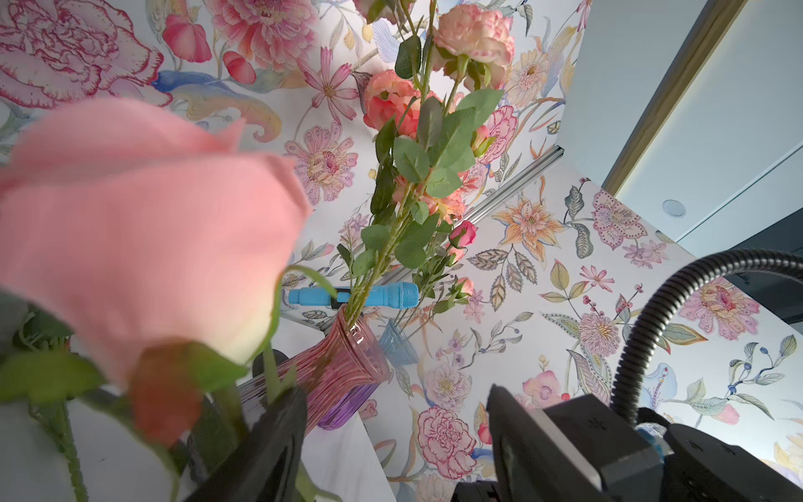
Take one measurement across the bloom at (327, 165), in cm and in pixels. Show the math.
Real size ≈ 12.7 cm
Edge pixels: (310, 129), (340, 190)
Size in the image = √((340 - 310)² + (190 - 129)²) = 68 px
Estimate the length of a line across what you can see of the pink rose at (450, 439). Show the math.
Real size ≈ 13.1 cm
Edge pixels: (422, 455), (468, 430)
Size in the image = √((468 - 422)² + (455 - 430)²) = 52 px
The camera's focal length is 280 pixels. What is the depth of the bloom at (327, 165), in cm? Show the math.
Depth = focal length · real size / size in the image = 280 · 12.7 / 68 = 52.3 cm
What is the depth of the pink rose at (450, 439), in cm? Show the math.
Depth = focal length · real size / size in the image = 280 · 13.1 / 52 = 70.5 cm
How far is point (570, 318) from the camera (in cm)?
75.2
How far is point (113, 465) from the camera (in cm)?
23.8
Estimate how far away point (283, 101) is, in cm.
39.1
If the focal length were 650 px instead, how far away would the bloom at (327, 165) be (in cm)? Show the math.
Depth = focal length · real size / size in the image = 650 · 12.7 / 68 = 121.4 cm
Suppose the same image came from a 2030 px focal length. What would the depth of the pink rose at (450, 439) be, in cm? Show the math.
Depth = focal length · real size / size in the image = 2030 · 13.1 / 52 = 511.4 cm
